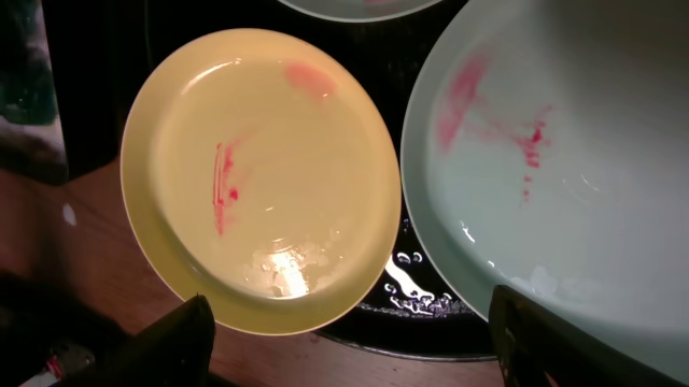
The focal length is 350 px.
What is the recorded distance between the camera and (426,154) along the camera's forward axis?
17.9 centimetres

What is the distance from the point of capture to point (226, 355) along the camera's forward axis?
1.005 feet

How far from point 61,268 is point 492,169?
1.407 ft

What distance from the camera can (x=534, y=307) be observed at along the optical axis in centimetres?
7.7

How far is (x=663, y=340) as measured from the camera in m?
0.165

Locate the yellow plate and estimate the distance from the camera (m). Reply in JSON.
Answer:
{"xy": [258, 171], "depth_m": 0.222}

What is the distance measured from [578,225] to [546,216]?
0.048ft

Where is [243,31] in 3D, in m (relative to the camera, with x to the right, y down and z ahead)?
(-0.052, -0.086, 0.187)

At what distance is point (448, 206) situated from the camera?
18.4 cm

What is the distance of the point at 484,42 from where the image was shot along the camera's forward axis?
0.157 m

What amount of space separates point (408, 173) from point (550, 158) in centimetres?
6.7

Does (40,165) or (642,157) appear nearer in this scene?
(642,157)

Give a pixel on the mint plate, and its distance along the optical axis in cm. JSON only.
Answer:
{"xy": [560, 161], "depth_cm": 16.3}

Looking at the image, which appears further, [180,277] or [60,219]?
[60,219]

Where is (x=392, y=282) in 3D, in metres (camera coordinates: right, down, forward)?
(0.032, 0.056, 0.216)

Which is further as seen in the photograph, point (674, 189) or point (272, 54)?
point (272, 54)

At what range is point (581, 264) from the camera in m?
0.171

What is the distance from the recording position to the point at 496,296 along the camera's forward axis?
9.1cm

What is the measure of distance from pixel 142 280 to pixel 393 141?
0.894 feet
